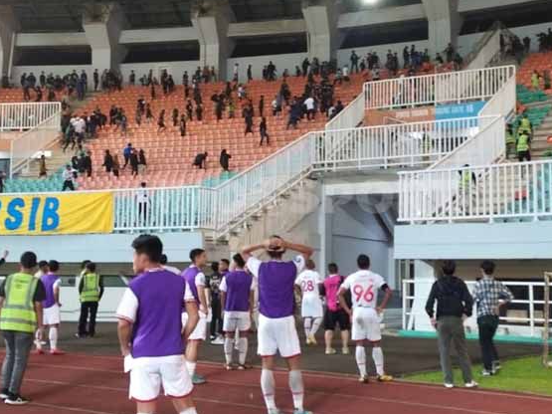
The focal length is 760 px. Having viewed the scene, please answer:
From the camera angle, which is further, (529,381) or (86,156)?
(86,156)

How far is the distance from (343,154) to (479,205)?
630cm

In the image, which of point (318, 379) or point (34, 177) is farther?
point (34, 177)

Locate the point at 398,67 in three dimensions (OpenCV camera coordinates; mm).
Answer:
(5818, -6643, 35911)

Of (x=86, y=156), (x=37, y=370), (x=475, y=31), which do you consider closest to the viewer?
(x=37, y=370)

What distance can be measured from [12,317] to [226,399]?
2621 mm

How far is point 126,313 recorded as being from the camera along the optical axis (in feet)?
18.0

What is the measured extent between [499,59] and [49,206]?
65.5 ft

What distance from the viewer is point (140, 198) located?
2042 centimetres

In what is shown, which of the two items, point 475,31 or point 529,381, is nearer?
point 529,381

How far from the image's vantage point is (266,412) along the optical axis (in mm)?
8114

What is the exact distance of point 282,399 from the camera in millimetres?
8787

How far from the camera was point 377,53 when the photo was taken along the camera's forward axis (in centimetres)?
3942

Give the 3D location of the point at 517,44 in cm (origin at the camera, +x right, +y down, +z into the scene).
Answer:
(1029, -692, 3193)

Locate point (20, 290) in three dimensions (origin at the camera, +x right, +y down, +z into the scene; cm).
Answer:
(-298, 97, 905)

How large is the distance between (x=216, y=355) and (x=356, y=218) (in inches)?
479

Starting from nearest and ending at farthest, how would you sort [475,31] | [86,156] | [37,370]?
[37,370] < [86,156] < [475,31]

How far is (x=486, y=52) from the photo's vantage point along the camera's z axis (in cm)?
3258

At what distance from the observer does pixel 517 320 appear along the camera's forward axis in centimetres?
1524

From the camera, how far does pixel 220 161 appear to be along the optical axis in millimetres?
26085

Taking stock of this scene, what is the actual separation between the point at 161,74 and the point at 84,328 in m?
27.9

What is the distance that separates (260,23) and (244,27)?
36.4 inches

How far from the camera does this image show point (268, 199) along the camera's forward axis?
809 inches
